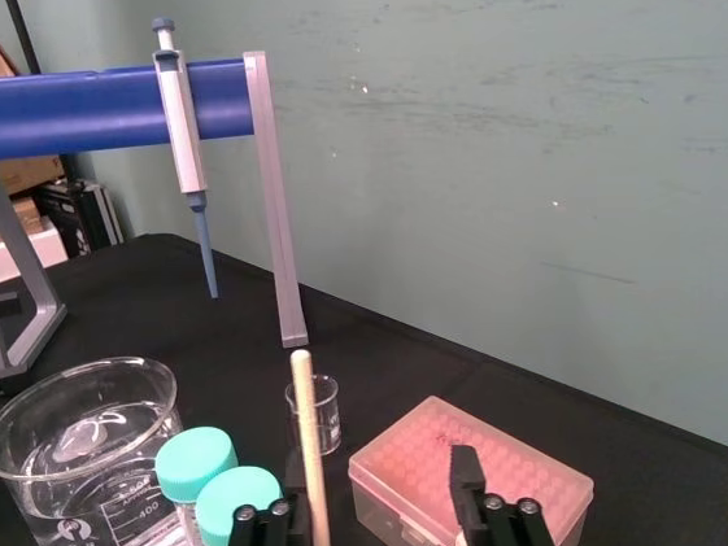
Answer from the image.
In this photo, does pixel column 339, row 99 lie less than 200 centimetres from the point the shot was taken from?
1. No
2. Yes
2
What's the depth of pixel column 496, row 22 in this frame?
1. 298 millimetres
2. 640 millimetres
2
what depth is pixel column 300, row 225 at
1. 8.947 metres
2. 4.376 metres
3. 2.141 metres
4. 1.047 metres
4
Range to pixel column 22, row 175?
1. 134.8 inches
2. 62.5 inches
2
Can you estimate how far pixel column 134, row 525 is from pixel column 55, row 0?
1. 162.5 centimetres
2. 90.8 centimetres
1
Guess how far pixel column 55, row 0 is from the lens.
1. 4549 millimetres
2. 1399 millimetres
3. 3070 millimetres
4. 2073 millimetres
2
